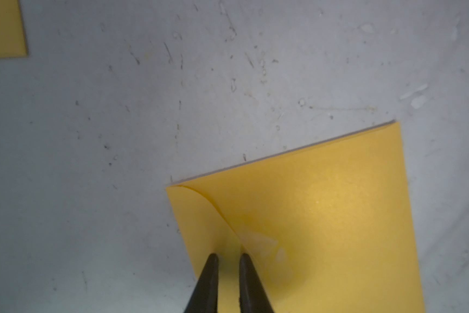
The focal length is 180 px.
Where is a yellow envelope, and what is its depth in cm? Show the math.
Location: (312, 207)
Endpoints: (189, 254), (412, 223)
Apparent size = sqrt((412 - 189)^2 + (254 - 223)^2) = 225 px
Actual size ≈ 11.0 cm
Distance = focal length * actual size / apparent size = 180 * 11.0 / 225 = 8.8 cm
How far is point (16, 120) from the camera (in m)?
0.097
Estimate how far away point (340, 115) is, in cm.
8.1
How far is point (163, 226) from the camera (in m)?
0.099
